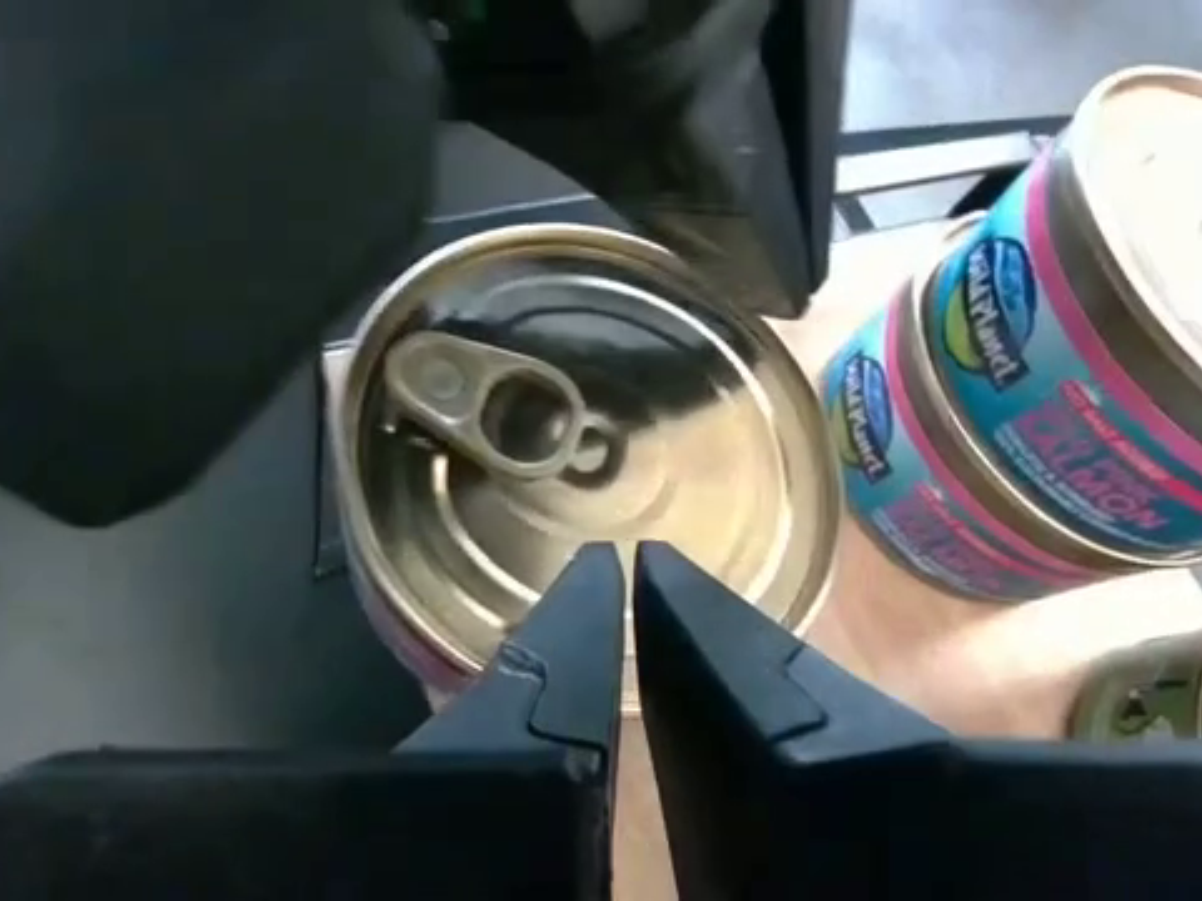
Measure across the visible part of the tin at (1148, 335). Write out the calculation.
Actual span ≈ 8.8 cm
Edge pixels: (1148, 68), (1148, 551)
Apparent span = 551 - 68 = 483 px
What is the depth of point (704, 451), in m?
0.139
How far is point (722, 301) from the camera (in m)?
0.147
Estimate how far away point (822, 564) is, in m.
0.135
